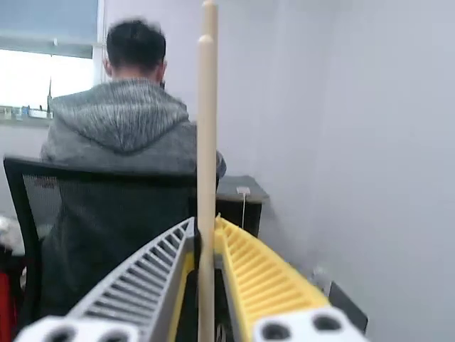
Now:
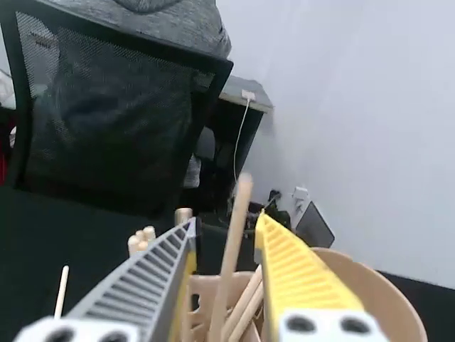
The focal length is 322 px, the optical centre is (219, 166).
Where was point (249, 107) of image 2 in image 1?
[246, 201]
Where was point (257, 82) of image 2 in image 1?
[249, 176]
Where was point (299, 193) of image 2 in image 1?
[319, 276]
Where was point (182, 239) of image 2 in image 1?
on the gripper
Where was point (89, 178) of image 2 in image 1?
hidden
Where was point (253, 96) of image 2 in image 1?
[248, 190]
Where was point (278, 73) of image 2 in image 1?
[266, 166]
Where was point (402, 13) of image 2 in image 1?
[359, 96]
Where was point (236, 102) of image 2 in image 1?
[234, 199]
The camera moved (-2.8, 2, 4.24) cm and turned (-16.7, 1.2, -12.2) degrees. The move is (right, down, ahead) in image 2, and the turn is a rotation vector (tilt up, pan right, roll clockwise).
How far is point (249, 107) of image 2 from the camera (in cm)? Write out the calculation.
Match in image 1: (246, 201)
Lens distortion: small
With the camera's turn undone = (246, 201) rotated by (16.7, -1.2, 12.2) degrees = (241, 111)
Disparity in x = 241 − 249 = -8 px, too small to triangulate
Depth by eye ≈ 143.2 cm
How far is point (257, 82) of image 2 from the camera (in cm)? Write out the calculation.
Match in image 1: (249, 176)
Lens distortion: small
With the camera's turn undone = (249, 176) rotated by (16.7, -1.2, 12.2) degrees = (250, 87)
Disparity in x = 250 − 257 = -7 px, too small to triangulate
Depth by eye ≈ 165.0 cm
